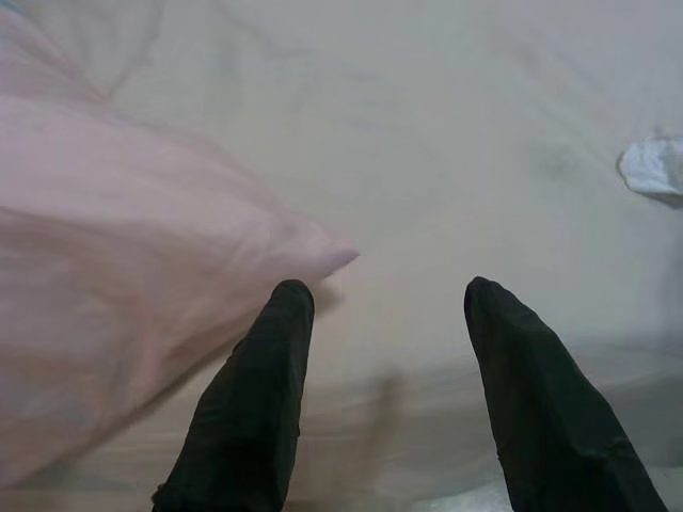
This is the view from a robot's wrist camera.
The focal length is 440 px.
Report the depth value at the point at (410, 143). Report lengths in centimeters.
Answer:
31.4 cm.
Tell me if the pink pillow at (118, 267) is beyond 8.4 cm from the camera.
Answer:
Yes.
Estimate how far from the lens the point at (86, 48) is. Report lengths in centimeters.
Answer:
42.0 cm.
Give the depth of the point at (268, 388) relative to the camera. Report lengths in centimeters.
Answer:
6.6 cm.
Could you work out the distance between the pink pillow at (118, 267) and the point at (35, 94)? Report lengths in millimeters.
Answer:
76 mm.
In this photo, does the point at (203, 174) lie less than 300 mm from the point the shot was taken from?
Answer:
Yes.
